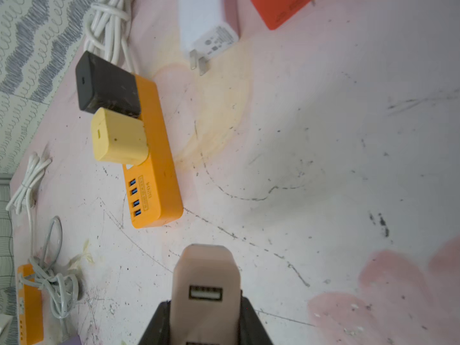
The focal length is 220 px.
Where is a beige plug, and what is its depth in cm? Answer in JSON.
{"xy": [206, 295], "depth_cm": 8.2}
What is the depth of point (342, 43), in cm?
14.2
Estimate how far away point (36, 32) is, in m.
0.399
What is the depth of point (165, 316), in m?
0.083
